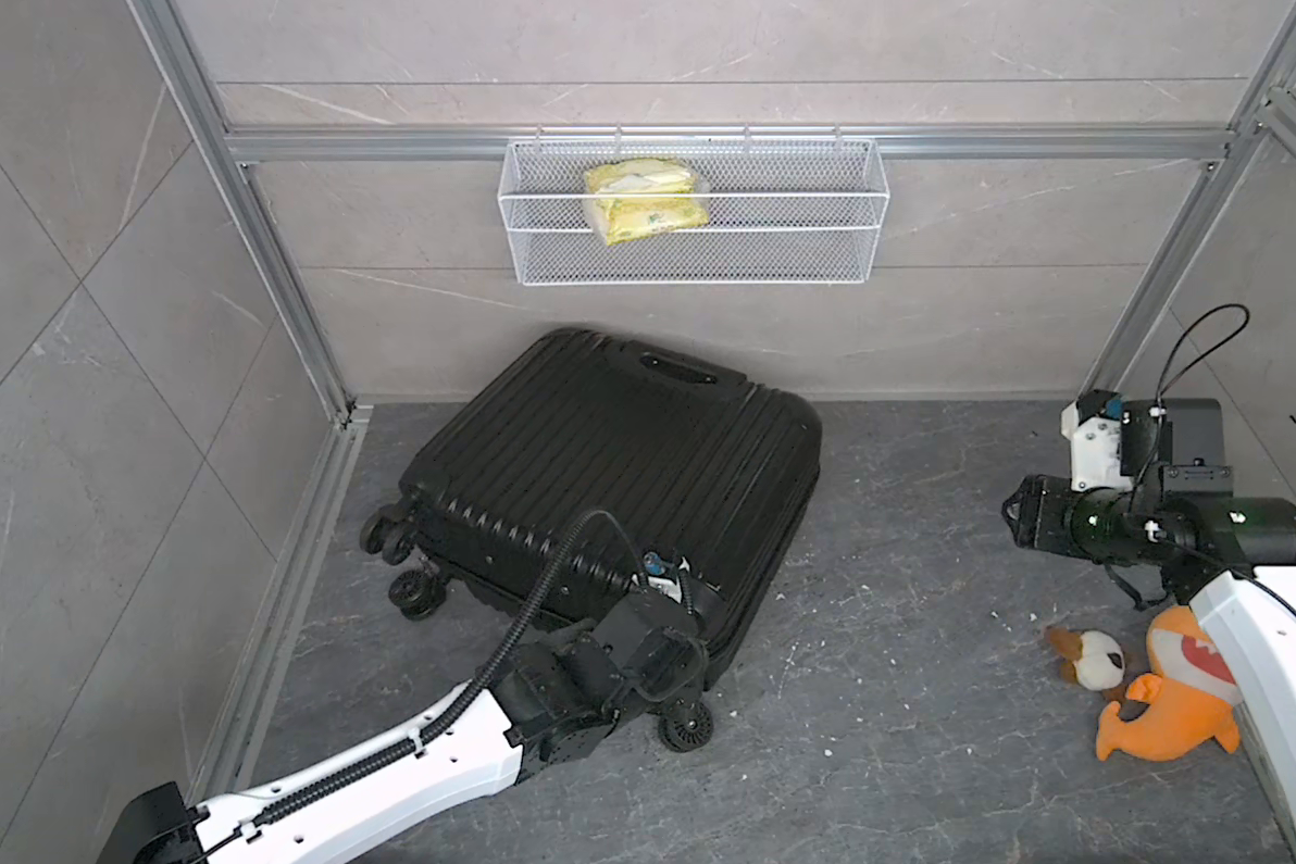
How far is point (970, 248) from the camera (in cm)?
106.3
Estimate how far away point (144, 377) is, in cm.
83.2
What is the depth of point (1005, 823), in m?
0.84
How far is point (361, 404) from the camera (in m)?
1.27
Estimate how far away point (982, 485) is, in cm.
113.6
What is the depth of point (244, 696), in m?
0.99
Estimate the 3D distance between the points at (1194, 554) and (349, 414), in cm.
113.0
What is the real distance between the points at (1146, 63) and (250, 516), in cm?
120.2
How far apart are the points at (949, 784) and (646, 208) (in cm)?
71.7
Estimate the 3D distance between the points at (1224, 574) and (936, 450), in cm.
68.5
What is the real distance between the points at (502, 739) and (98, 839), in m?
0.55
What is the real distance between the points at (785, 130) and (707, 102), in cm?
9.6
